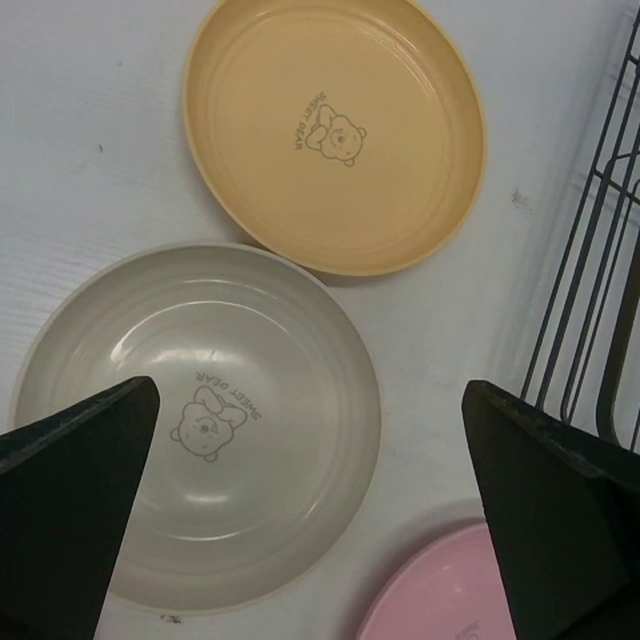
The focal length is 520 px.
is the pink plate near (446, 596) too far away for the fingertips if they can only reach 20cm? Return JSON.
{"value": true}
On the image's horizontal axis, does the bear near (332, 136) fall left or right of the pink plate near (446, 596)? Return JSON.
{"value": "left"}
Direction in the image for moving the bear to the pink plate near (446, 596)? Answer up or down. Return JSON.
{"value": "down"}
